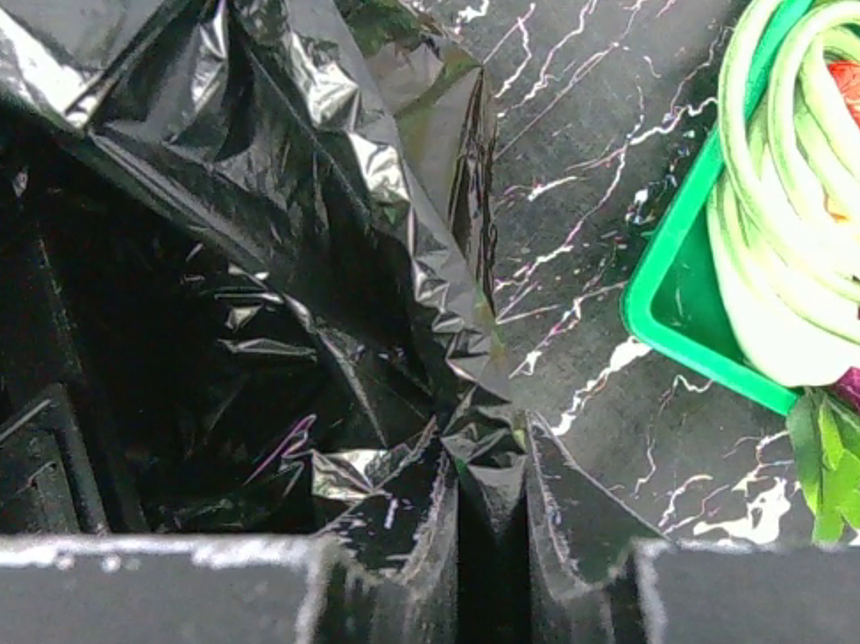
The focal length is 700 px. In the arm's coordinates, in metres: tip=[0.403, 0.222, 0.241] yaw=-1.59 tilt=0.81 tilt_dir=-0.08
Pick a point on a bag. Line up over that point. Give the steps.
Bag: pixel (287, 117)
Spot straight below the gripper: (496, 426)
Error right in the picture ≈ -0.031 m
Error up in the picture ≈ 0.053 m
Picture right, in the arm's axes = (cos(yaw), sin(yaw)) = (cos(-1.59), sin(-1.59)) = (-0.019, -1.000)
Picture up, in the arm's axes = (-sin(yaw), cos(yaw)) = (1.000, -0.019)
Move = error right × picture right + error up × picture up = -0.031 × (-0.019, -1.000) + 0.053 × (1.000, -0.019) = (0.054, 0.030) m
New position = tip + move = (0.403, 0.222) + (0.054, 0.030) = (0.457, 0.252) m
Length of the move = √(0.054² + 0.030²) = 0.062 m
Lined up before moving (within 0.02 m)? 0.062 ≥ 0.02, so no
